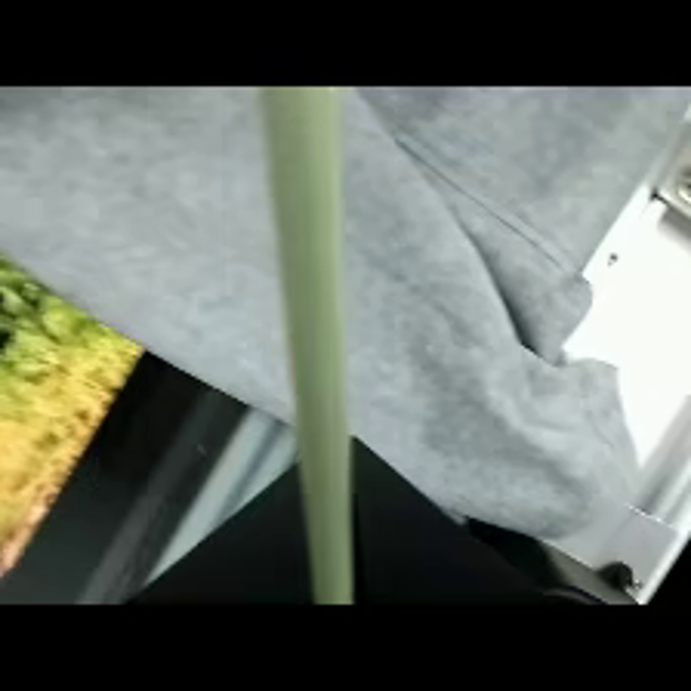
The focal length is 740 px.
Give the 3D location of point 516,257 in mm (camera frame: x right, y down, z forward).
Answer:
(90, -46, 342)

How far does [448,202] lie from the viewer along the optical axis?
13.82 inches

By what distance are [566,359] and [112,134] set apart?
0.25 metres

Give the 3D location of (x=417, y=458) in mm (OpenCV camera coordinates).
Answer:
(48, 50, 370)

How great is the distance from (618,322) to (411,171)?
163 mm

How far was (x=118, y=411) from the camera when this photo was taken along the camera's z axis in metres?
0.37

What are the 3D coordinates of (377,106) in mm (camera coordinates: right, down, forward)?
(27, -124, 365)

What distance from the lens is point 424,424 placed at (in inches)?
14.30

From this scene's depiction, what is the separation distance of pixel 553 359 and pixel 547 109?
0.12 metres

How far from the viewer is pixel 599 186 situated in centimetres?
34.5

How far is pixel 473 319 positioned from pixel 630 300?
5.02 inches

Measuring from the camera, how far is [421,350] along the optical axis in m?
0.35

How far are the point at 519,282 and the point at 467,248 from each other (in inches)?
1.18

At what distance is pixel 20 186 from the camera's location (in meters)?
0.33

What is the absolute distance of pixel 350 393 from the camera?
36.1 cm

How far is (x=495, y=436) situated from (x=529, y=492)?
40mm

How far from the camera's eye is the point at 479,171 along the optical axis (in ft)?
1.17

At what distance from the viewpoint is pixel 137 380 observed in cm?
37.1
